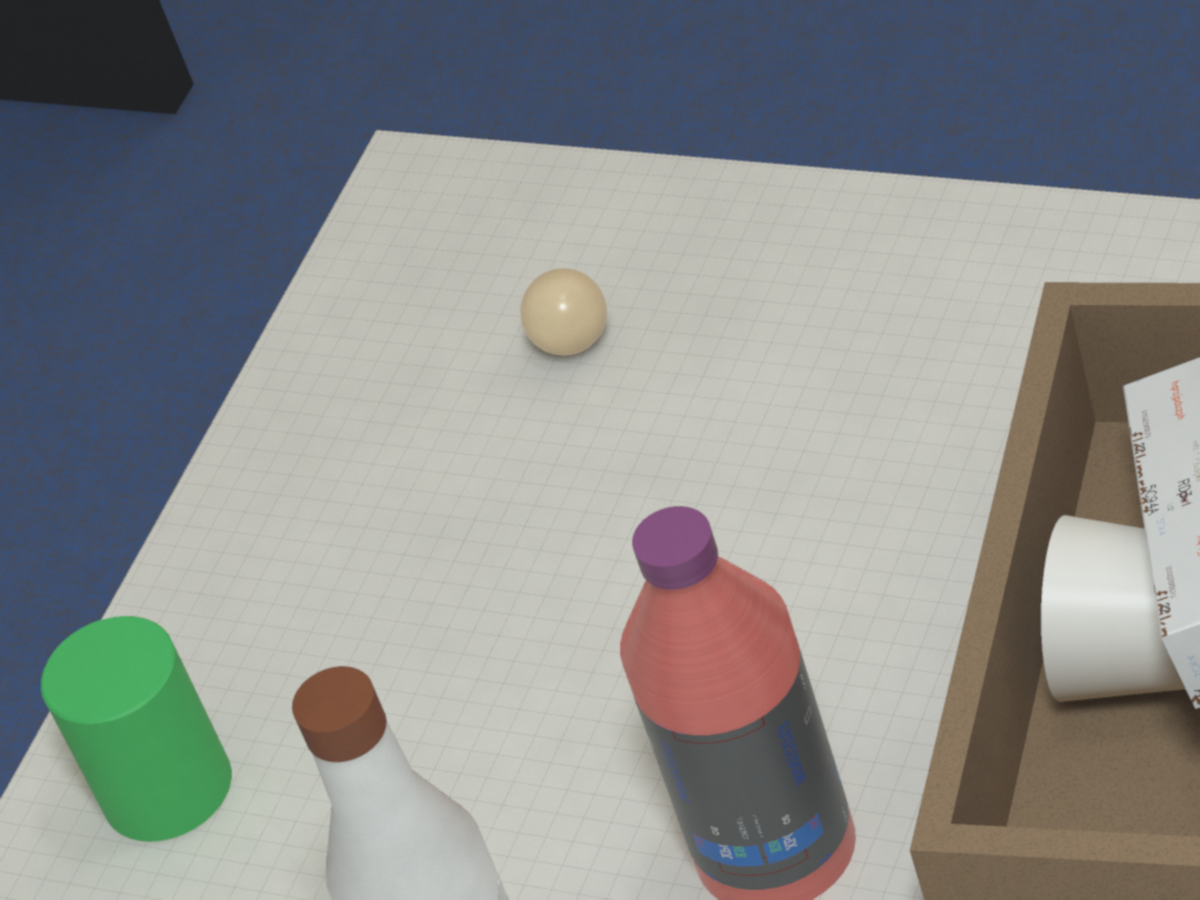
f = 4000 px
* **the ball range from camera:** 6 feet
